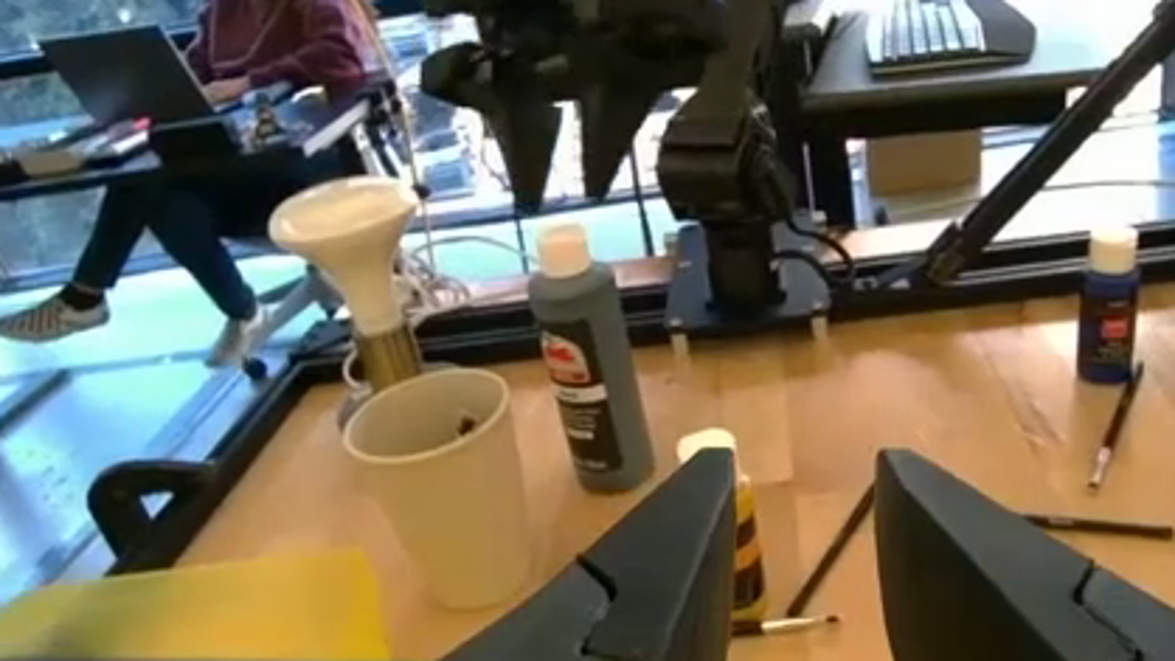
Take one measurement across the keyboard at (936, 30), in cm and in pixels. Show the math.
Actual span ≈ 20.5 cm
Endpoints: (866, 37), (1025, 22)
Span in the image = sqrt((1025 - 866)^2 + (37 - 22)^2) = 160 px
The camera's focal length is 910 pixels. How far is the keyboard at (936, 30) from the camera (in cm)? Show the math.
Depth = focal length * actual span / span in the image = 910 * 20.5 / 160 = 116.6 cm
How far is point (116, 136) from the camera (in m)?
1.987
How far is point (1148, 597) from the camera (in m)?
0.069
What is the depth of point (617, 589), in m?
0.069
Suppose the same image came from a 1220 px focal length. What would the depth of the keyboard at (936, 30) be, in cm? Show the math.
Depth = focal length * actual span / span in the image = 1220 * 20.5 / 160 = 156.3 cm
